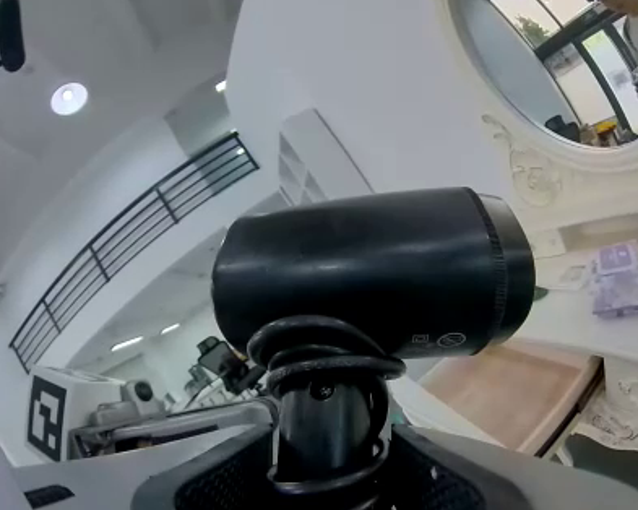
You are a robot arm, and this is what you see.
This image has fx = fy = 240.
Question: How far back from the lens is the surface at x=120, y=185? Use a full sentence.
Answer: The surface at x=120, y=185 lies at roughly 11.1 feet from the camera.

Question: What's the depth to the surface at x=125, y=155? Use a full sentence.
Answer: The z-distance from the camera to the surface at x=125, y=155 is 11.0 feet.

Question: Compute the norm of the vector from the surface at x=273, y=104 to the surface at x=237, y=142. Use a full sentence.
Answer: The distance separating the surface at x=273, y=104 and the surface at x=237, y=142 is roughly 6.9 feet.

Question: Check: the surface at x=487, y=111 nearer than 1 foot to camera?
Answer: No.

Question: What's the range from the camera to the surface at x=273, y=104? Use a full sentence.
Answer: The surface at x=273, y=104 has a depth from the camera of 6.7 feet.

